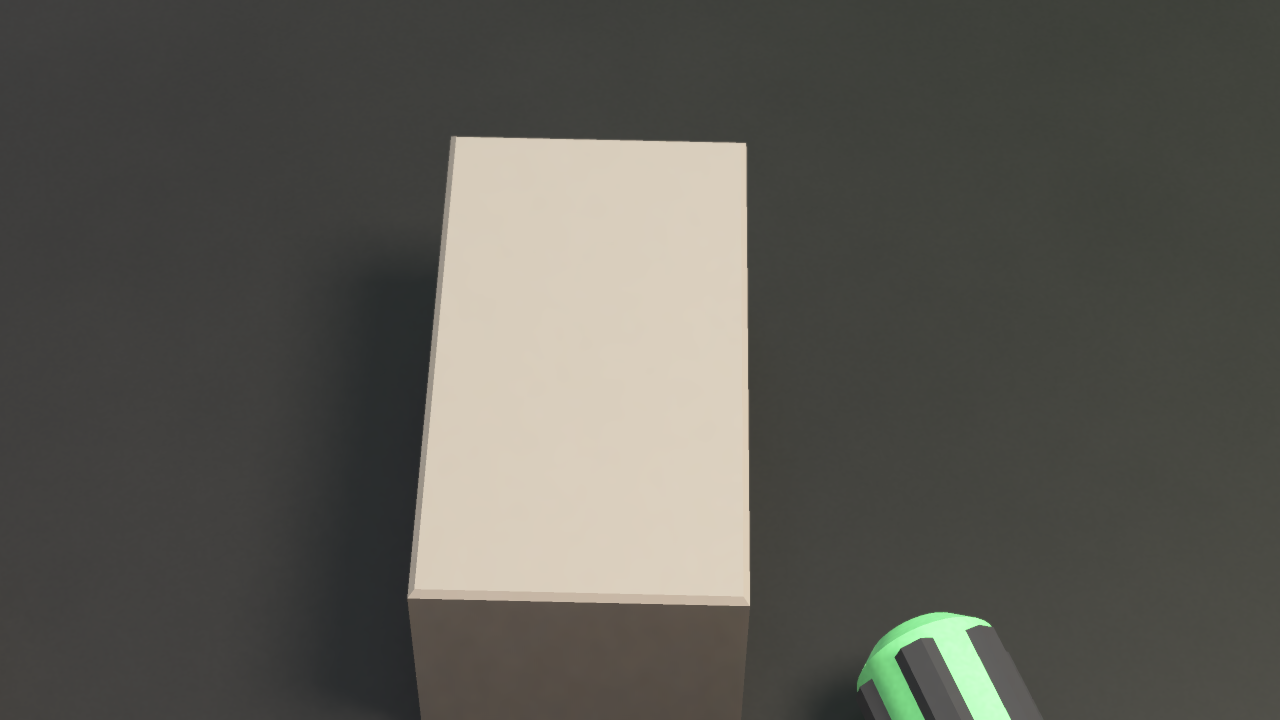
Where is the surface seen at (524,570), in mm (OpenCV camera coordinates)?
(-14, 25, 293)

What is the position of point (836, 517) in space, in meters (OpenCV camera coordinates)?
(0.026, 0.021, 0.335)

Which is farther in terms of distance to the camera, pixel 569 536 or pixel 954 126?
pixel 954 126

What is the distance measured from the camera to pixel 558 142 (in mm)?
336

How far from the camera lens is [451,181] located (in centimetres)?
33.2

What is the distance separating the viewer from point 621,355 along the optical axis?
0.313 m

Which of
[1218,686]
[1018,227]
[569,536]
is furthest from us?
[1018,227]

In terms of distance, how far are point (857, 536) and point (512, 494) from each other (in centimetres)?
5.6

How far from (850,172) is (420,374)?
74 mm

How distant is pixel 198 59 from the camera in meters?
0.388

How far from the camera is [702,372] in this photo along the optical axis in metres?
0.312

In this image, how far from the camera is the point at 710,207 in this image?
32.9 centimetres

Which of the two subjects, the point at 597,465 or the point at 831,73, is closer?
the point at 597,465

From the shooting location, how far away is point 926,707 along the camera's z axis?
0.968 ft

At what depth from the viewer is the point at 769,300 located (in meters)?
0.359

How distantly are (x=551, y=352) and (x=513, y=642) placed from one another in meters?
0.038

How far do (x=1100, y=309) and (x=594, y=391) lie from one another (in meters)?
0.087

